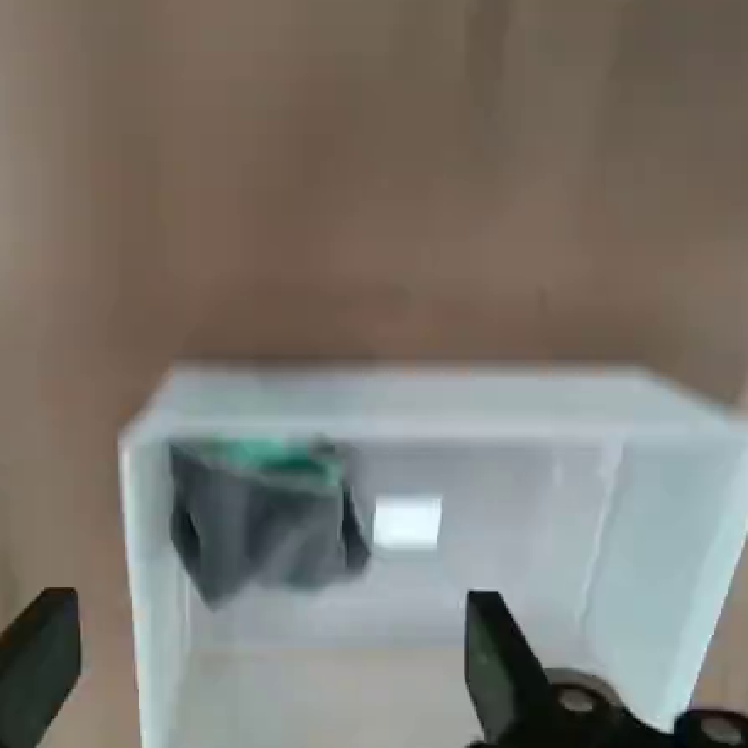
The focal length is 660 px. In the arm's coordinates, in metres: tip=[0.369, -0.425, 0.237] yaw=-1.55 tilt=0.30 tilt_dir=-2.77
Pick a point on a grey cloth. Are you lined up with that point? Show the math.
Grey cloth: at (246, 525)
Going straight down, the gripper lands at: (257, 306)
Offset right in the image ≈ -0.012 m
Offset up in the image ≈ -0.123 m
Image right, in the arm's axes = (cos(yaw), sin(yaw)) = (cos(-1.55), sin(-1.55)) = (0.021, -1.000)
Image up, in the arm's axes = (-sin(yaw), cos(yaw)) = (1.000, 0.021)
Move = offset right * image right + offset up * image up = -0.012 * (0.021, -1.000) + (-0.123) * (1.000, 0.021) = (-0.123, 0.009) m
Goal = tip + move = (0.369, -0.425) + (-0.123, 0.009) = (0.246, -0.416) m
Length of the move = sqrt((-0.123)^2 + 0.009^2) = 0.123 m
Lined up (within 0.02 m)? 0.123 >= 0.02, so no
